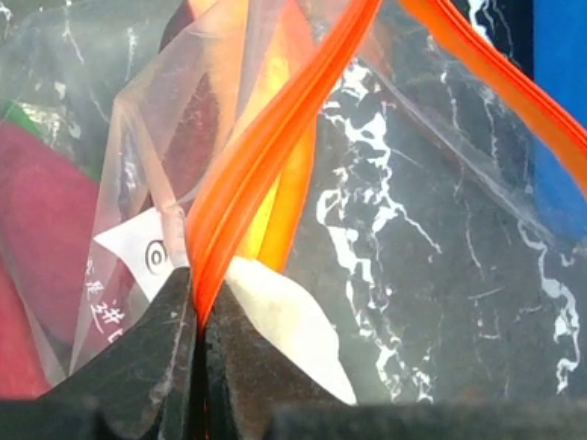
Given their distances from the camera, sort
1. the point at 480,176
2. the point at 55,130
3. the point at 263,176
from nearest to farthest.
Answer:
1. the point at 263,176
2. the point at 55,130
3. the point at 480,176

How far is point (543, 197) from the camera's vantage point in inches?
17.76

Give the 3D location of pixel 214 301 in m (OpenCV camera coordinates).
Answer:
(-0.015, 0.015, 0.119)

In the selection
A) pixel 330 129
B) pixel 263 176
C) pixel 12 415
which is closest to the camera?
pixel 12 415

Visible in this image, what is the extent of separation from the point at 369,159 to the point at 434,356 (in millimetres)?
130

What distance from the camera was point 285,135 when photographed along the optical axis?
0.453ft

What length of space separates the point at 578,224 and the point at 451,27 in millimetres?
339

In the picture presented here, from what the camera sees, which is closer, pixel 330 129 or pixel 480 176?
pixel 330 129

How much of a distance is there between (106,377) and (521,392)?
1.379 feet

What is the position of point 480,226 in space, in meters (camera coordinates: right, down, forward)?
(0.116, 0.003, 0.432)

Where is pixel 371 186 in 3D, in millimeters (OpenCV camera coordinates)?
(44, -20, 394)

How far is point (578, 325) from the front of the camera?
0.473 m

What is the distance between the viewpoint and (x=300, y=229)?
37.5 centimetres

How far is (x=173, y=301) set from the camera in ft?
0.382

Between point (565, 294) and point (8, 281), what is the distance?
36.0cm

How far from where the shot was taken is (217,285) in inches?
4.99

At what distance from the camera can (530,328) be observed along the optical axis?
0.455 metres

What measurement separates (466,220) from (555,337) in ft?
0.364

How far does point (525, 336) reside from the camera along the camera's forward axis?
1.487 ft

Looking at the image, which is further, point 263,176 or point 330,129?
point 330,129

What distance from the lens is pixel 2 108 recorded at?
0.980ft

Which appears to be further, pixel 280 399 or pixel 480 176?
pixel 480 176

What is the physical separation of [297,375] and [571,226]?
42.3 cm
